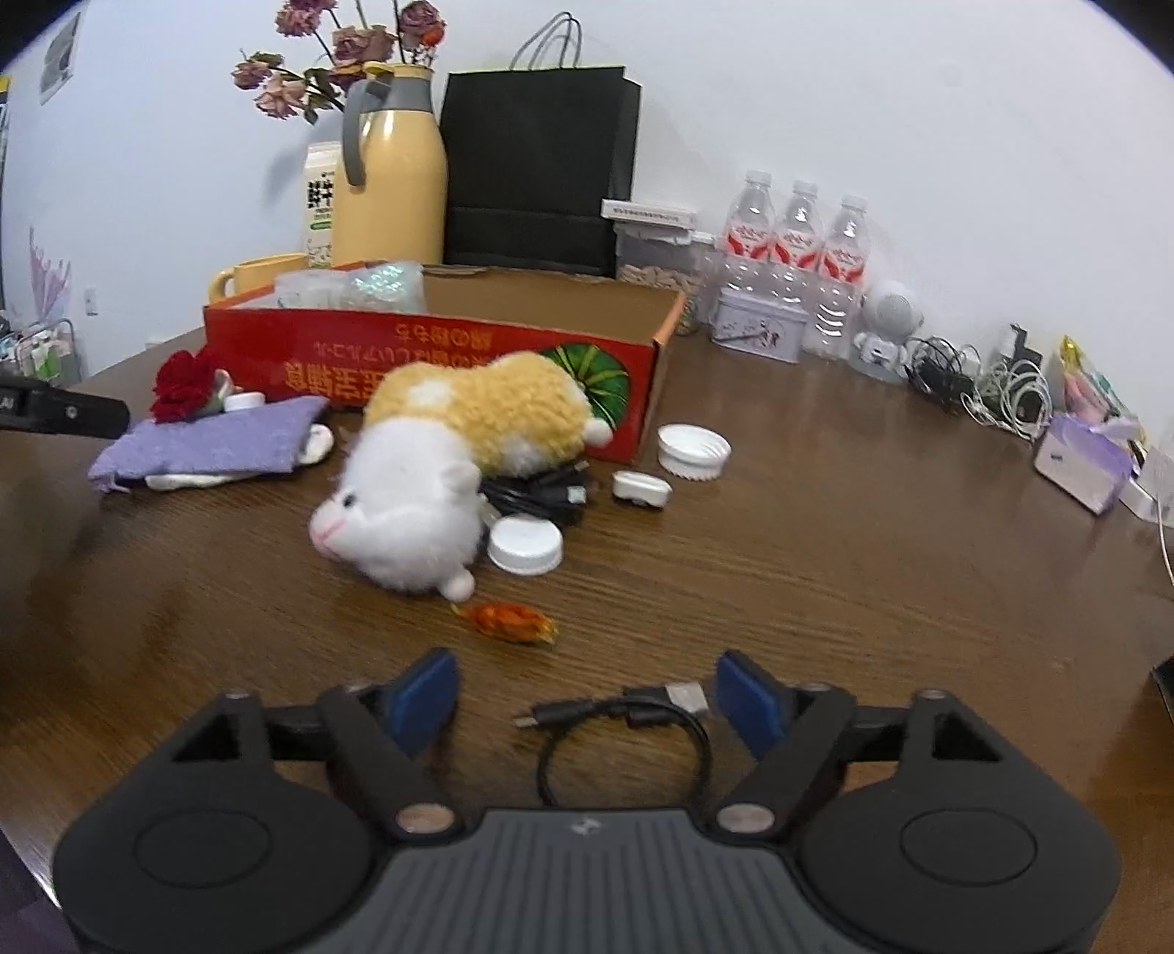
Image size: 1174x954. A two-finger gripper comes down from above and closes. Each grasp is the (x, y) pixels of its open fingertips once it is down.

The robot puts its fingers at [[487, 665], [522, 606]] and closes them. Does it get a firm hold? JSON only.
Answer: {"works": true}

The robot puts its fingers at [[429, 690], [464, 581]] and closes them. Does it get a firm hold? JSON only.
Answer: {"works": false, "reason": "slips"}

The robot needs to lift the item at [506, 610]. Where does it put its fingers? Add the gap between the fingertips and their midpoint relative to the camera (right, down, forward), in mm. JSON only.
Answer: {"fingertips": [[465, 668], [547, 603]], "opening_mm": 42, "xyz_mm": [-27, 36, 183]}

